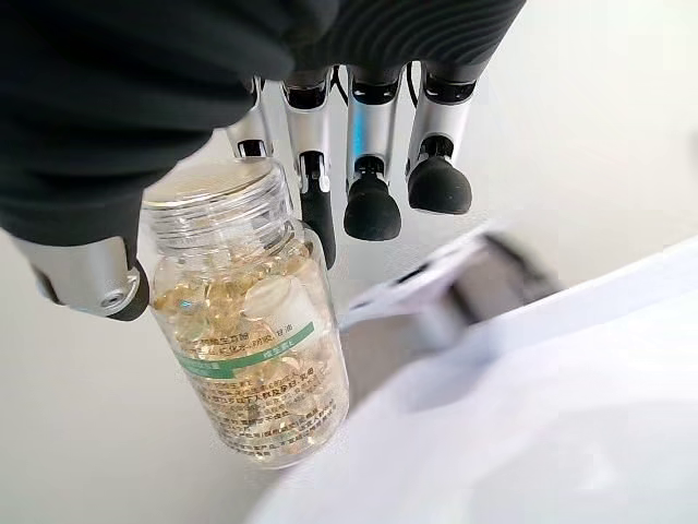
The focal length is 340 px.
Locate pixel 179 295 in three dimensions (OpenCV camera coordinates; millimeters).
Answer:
(-40, 8, 82)

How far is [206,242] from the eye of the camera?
7.8cm

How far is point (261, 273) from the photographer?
0.263ft

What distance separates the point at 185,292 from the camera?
0.267 ft

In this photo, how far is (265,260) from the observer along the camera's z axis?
0.266ft

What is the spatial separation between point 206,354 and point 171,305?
15 millimetres

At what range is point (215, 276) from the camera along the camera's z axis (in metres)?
0.080

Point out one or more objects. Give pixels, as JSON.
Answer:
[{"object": "clear medicine bottle", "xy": [252, 349]}]

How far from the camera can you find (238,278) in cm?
7.9

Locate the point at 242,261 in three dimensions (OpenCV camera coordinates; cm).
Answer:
(-2.4, -0.1, 8.0)

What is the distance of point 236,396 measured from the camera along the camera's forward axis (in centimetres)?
9.0

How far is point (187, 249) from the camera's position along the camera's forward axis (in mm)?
78
